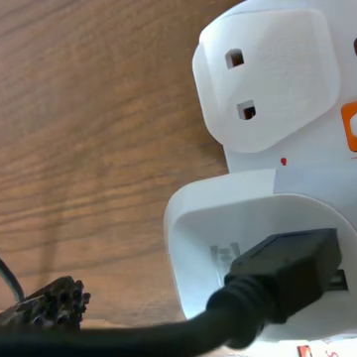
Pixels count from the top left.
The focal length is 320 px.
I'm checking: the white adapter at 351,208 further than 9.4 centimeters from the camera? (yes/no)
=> No.
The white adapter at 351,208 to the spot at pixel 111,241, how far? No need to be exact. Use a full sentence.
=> The spot at pixel 111,241 lies at a distance from the white adapter at 351,208 of about 14 centimeters.
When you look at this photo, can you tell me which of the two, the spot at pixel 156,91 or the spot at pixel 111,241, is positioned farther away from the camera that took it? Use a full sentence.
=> Between the spot at pixel 111,241 and the spot at pixel 156,91, the one that lies farther from the camera is the spot at pixel 111,241.
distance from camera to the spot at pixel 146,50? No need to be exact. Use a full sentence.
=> In this image, the depth of the spot at pixel 146,50 is roughly 16 centimeters.
